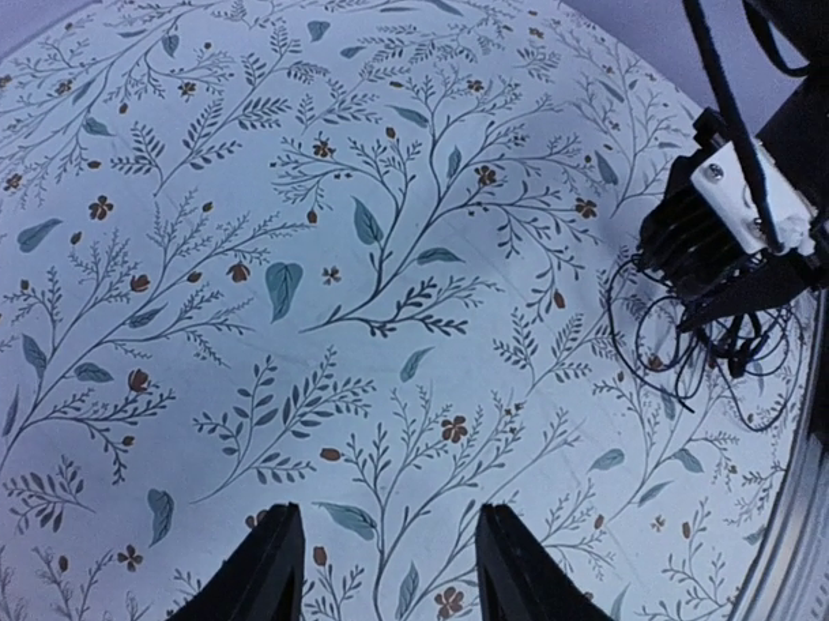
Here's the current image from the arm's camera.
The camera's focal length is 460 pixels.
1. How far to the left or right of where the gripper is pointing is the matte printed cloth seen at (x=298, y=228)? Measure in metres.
left by 0.052
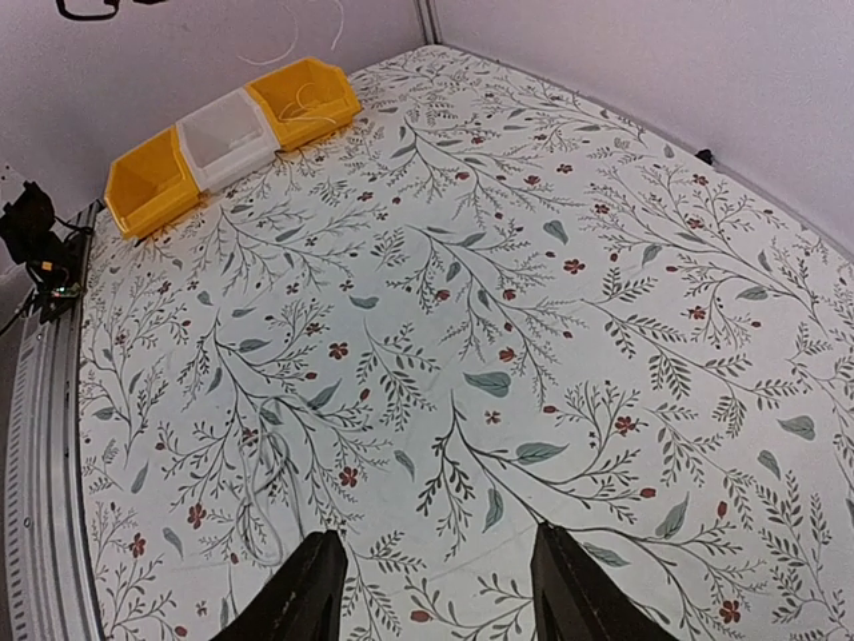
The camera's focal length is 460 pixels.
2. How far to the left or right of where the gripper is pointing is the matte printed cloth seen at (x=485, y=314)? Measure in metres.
right by 0.042
